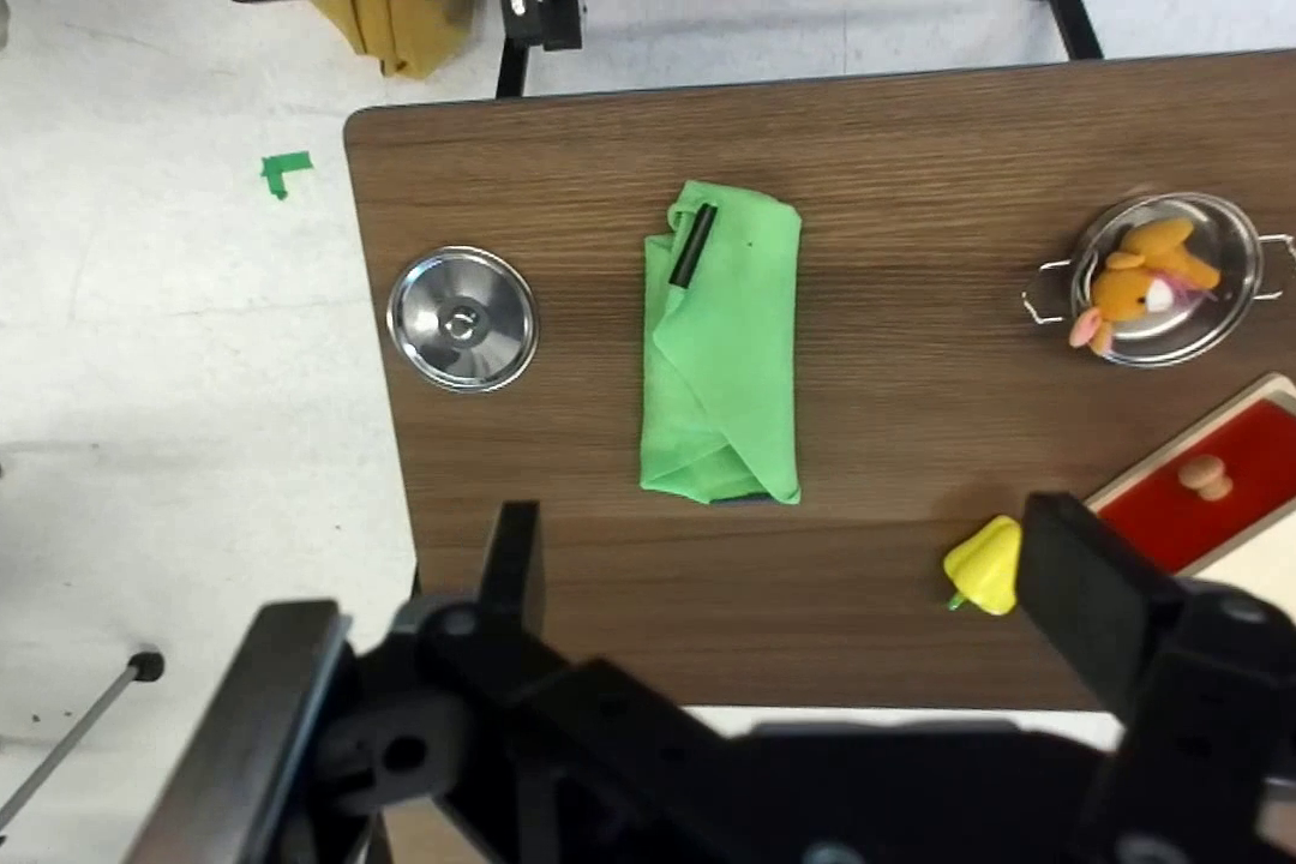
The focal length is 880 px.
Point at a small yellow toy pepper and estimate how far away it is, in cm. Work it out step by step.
Location: (984, 564)
Endpoints: (976, 608), (984, 524)
Apparent size = √((984 − 976)² + (608 − 524)²) = 84 px
Real size ≈ 6.1 cm
Distance = focal length × real size / apparent size = 880 × 6.1 / 84 = 63.9 cm
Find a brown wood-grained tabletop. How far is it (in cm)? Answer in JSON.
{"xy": [876, 599], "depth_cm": 67.9}
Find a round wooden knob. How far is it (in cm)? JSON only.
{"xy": [1204, 477], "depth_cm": 57.3}
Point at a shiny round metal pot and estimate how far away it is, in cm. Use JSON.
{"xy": [1237, 259], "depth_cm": 53.1}
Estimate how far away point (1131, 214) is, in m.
0.530
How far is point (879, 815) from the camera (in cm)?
8.1
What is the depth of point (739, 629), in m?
0.699
